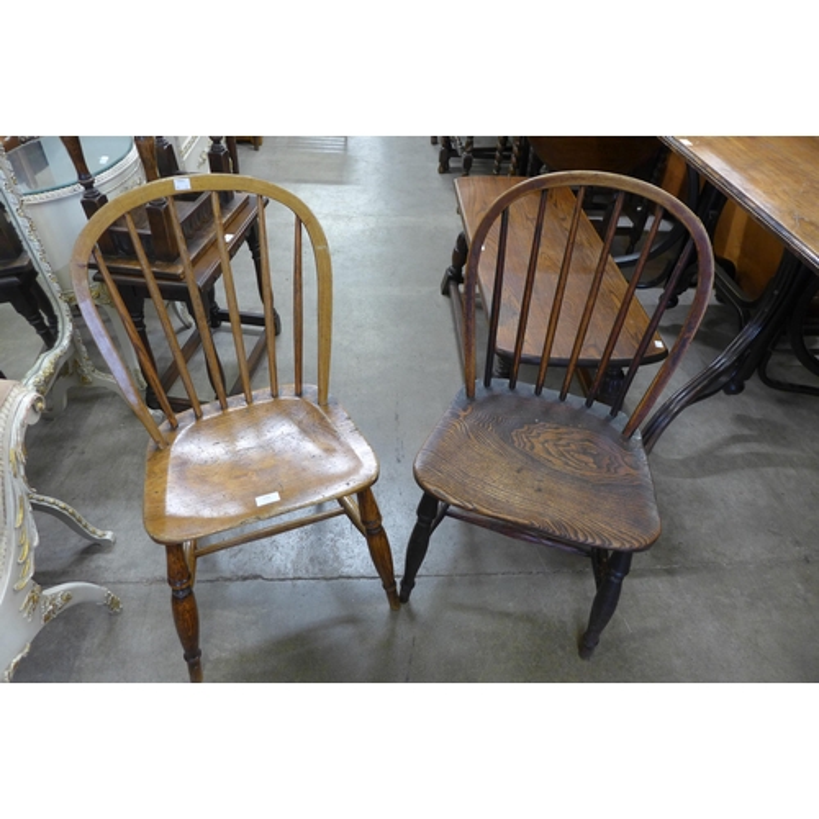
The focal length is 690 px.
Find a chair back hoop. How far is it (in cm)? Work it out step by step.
Position in the image: (195, 295)
Endpoints: (74, 282), (330, 292)
Span in pixels = sqrt((330 - 74)^2 + (292 - 282)^2) = 256 px
Actual span: about 38.2 cm
Depth = focal length * actual span / span in pixels = 690 * 38.2 / 256 = 103.0 cm
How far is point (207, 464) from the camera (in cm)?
106.8
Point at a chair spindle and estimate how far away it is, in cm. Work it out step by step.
Position in the image: (200, 313)
Endpoints: (172, 208), (223, 408)
Span in pixels = sqrt((223 - 172)^2 + (408 - 208)^2) = 206 px
Actual span: about 34.3 cm
Depth = focal length * actual span / span in pixels = 690 * 34.3 / 206 = 114.9 cm
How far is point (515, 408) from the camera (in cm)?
117.2
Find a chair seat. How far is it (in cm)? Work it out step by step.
Position in the image: (542, 469)
Endpoints: (434, 429), (657, 511)
Span in pixels = sqrt((657 - 434)^2 + (511 - 429)^2) = 238 px
Actual span: about 37.0 cm
Depth = focal length * actual span / span in pixels = 690 * 37.0 / 238 = 107.3 cm
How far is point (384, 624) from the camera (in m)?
1.275
